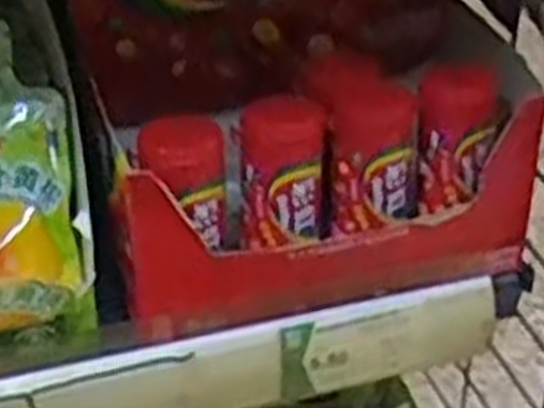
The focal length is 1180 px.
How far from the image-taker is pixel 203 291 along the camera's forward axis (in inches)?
19.22

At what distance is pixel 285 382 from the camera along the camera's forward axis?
1.696 ft

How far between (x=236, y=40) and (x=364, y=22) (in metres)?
0.062

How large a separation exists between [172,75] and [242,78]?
0.108 ft

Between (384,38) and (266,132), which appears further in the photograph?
(384,38)

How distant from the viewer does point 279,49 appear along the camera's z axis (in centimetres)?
54.8

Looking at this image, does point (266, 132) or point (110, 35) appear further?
point (110, 35)

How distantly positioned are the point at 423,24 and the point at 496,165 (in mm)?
98

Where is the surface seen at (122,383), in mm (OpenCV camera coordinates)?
(-62, 75, 486)

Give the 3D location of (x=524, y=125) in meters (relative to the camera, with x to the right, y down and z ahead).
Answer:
(0.100, -0.031, 0.473)

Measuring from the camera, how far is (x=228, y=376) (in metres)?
0.500

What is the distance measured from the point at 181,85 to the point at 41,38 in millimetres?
66

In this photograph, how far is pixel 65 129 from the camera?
19.87 inches

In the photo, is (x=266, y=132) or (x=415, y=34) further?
(x=415, y=34)

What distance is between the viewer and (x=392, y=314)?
0.517 metres

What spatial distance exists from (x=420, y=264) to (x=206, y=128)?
118 mm

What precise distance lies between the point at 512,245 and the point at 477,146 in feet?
0.163

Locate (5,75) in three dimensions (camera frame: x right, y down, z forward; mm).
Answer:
(-113, -54, 501)

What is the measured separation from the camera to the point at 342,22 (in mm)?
553

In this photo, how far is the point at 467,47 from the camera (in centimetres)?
54.7

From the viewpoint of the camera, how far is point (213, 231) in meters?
0.484
